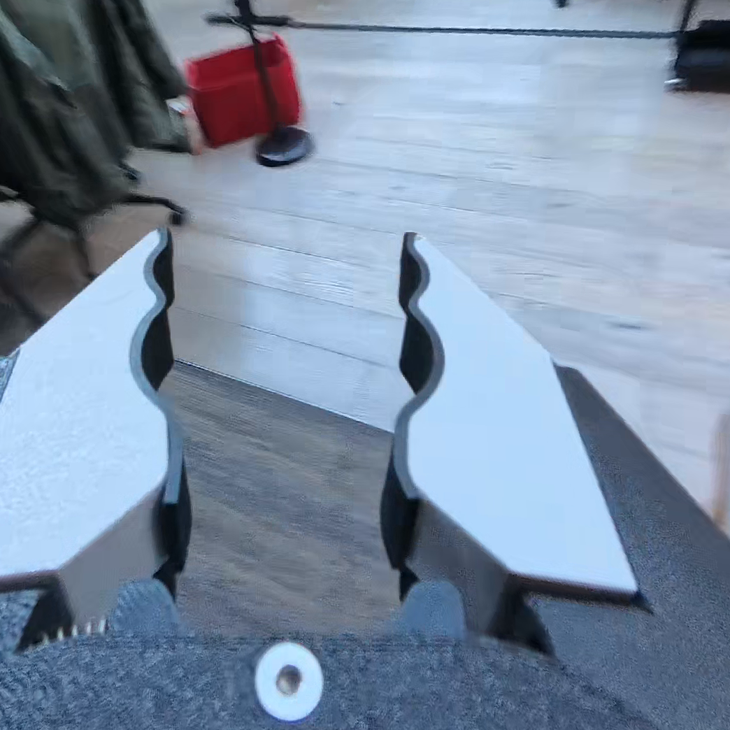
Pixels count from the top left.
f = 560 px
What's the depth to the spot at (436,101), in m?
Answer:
~2.246m
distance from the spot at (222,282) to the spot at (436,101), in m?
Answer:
~1.230m
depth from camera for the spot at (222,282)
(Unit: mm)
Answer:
~1728mm
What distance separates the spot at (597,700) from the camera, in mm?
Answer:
~56mm
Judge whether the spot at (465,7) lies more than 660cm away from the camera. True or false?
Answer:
false
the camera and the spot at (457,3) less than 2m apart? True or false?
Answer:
false
